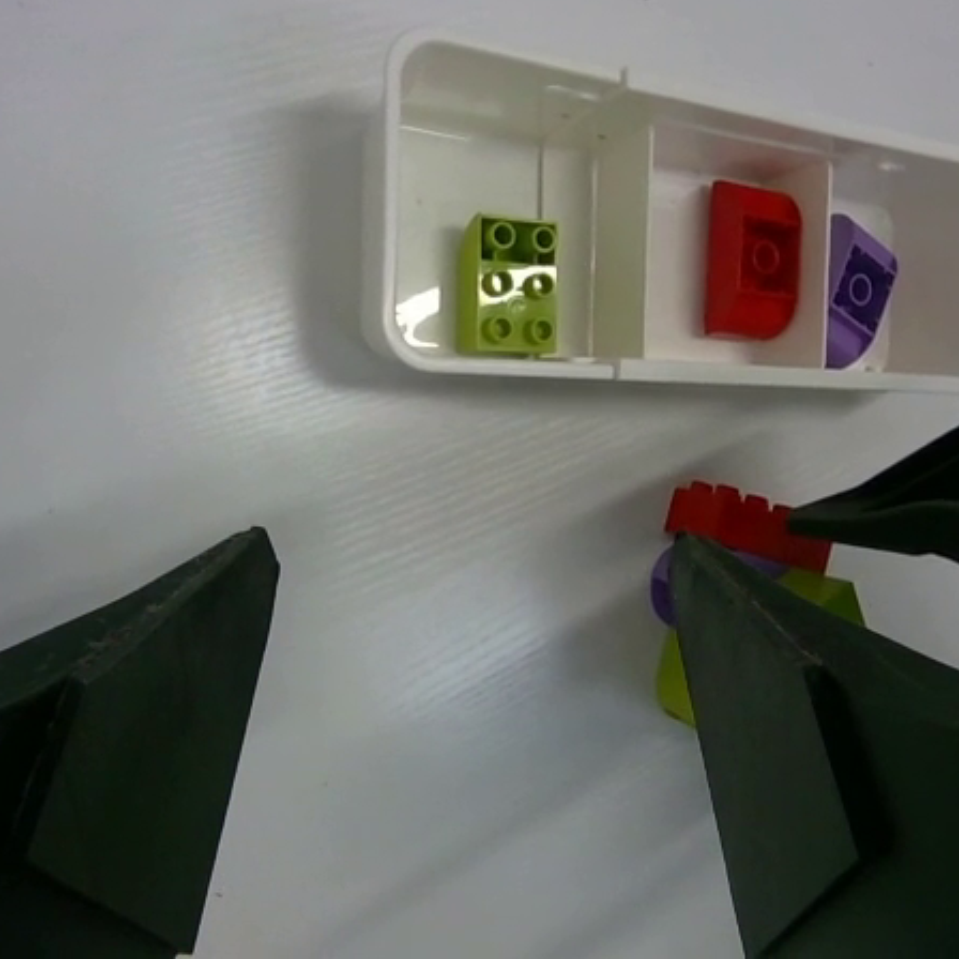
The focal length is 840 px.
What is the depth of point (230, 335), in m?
0.275
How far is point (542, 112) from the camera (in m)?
0.286
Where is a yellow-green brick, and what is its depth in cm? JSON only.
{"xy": [510, 285], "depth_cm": 29.2}
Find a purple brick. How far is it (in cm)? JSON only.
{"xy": [859, 285], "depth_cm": 36.2}
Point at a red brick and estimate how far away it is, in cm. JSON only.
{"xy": [756, 257], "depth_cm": 34.2}
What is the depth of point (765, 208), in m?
0.334
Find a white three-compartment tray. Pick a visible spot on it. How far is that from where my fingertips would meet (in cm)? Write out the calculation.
Where the fingertips would meet: pixel (468, 551), depth ≈ 14.9 cm
White three-compartment tray: pixel (703, 371), depth ≈ 28.3 cm
Forward = object depth − fingertip depth = 28.3 − 14.9 = 13.4 cm
Right of the fingertips ≈ 7.3 cm
Down from the fingertips ≈ -4.4 cm
Distance = √(forward² + right² + down²) = √(13.4² + 7.3² + (-4.4)²) = 15.9 cm
